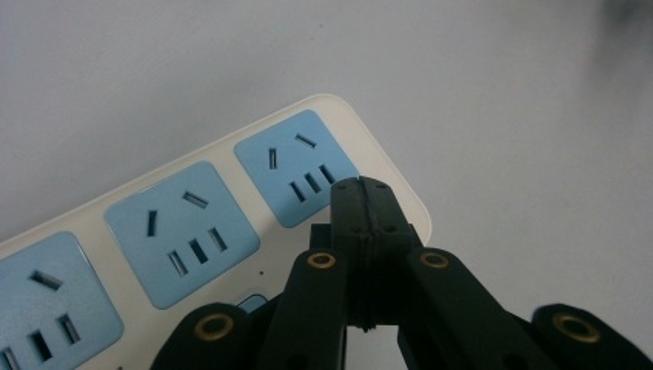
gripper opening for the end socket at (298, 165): 3.4 cm
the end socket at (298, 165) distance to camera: 11.6 cm
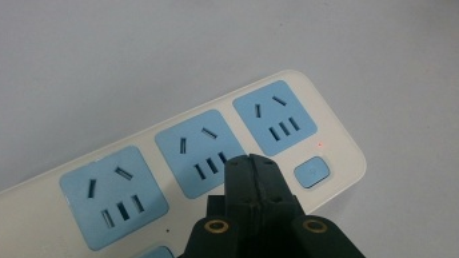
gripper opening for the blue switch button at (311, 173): 1.1 cm
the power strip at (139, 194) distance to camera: 12.0 cm
